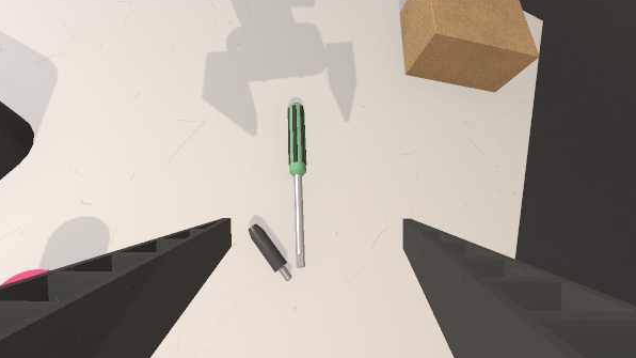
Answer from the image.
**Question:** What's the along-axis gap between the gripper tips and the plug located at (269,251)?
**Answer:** 8.1 cm in the pointing direction.

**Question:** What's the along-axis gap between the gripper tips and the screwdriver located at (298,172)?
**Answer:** 11.5 cm in the pointing direction.

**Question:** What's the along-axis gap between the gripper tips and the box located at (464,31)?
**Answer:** 17.7 cm in the pointing direction.

